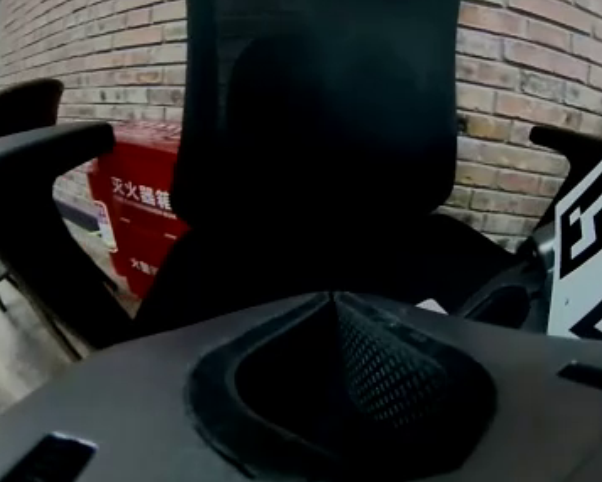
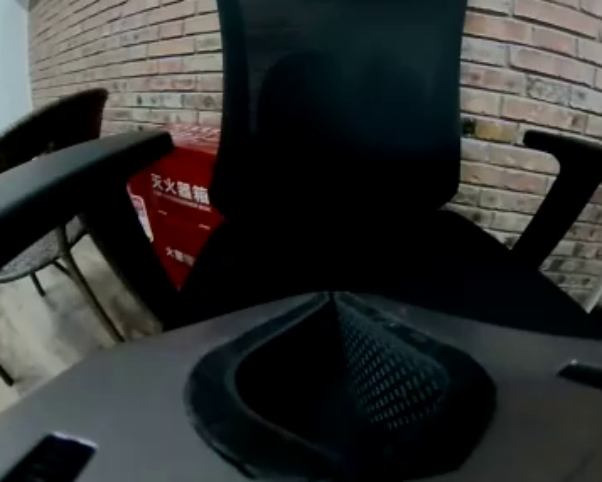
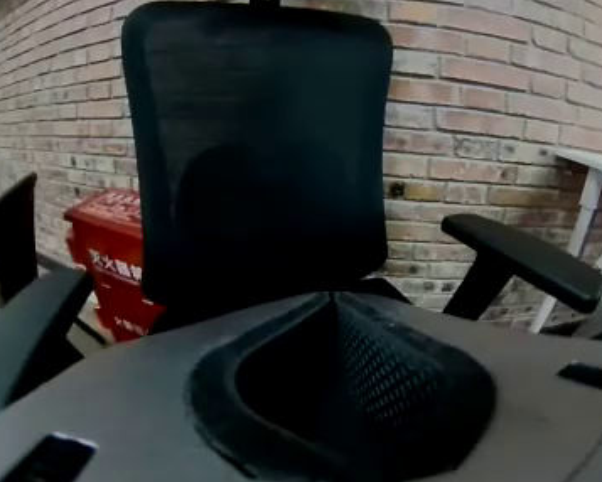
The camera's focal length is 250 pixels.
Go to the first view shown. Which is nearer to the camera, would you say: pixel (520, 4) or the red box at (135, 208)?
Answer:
Pixel (520, 4), it seems.
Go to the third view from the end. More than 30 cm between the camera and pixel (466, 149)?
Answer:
Yes.
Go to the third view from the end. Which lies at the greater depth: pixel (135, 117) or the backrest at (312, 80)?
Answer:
Probably pixel (135, 117).
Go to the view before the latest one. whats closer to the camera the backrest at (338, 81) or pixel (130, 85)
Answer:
Looks like the backrest at (338, 81).
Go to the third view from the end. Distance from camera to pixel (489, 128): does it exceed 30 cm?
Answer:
Yes.
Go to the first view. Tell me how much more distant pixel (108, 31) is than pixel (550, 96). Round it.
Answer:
It's 20 cm farther away.
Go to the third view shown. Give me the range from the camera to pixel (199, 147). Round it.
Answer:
It's 41 cm away.
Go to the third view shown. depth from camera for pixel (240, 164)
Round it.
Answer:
Estimated at 44 cm.
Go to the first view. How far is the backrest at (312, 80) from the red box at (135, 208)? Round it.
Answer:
I get 55 cm.
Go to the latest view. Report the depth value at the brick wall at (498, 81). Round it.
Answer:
43 cm, roughly.
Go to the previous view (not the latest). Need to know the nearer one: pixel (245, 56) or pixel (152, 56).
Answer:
Pixel (245, 56), I think.
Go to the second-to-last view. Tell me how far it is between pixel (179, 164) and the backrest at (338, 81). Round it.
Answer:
I'd say 45 cm.
